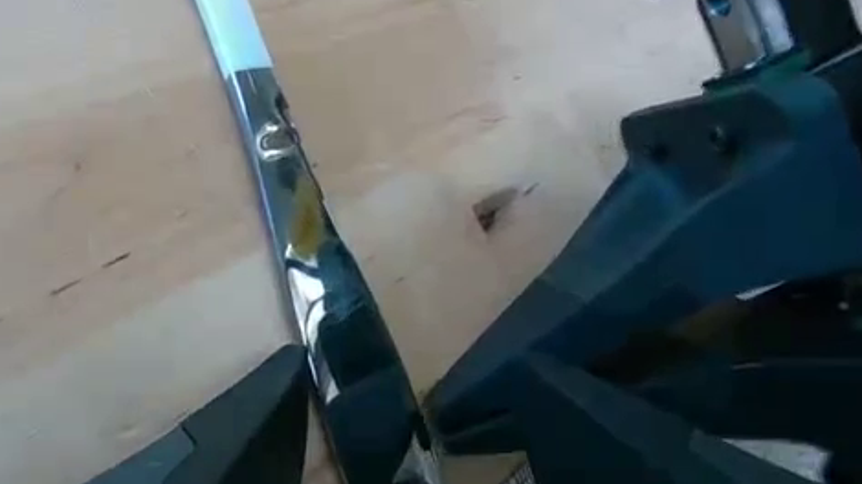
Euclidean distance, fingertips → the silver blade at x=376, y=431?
1.2 centimeters.
